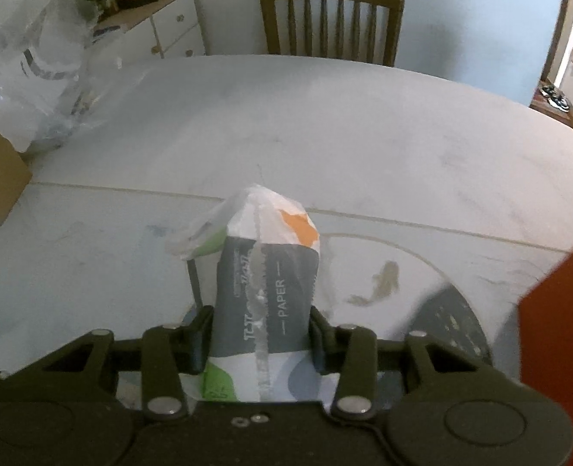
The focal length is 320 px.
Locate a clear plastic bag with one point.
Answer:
(39,85)

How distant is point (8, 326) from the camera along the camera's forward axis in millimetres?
218

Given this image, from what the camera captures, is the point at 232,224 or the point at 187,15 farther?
the point at 187,15

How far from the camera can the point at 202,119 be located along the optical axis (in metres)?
0.37

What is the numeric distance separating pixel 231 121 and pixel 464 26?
3.219ft

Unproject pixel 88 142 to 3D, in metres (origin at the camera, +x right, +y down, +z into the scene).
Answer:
(-0.267, -0.125, 0.365)

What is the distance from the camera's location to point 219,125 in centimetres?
35.8

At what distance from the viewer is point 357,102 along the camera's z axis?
0.38 metres

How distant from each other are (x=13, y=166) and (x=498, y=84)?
1396 millimetres

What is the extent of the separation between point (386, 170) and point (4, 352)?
1.382ft

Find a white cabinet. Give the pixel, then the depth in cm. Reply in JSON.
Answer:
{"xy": [177, 33], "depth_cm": 84.2}

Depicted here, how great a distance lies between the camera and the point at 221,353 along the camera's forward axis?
0.10 metres

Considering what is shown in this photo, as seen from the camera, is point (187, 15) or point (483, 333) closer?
point (483, 333)

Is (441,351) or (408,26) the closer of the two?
(441,351)

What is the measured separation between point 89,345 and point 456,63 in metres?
1.25

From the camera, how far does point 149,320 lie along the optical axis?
0.23 meters

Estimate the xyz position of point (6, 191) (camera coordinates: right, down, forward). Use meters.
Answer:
(-0.359, -0.057, 0.295)

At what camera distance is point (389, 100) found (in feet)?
1.24

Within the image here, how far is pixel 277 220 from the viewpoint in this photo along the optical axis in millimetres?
119
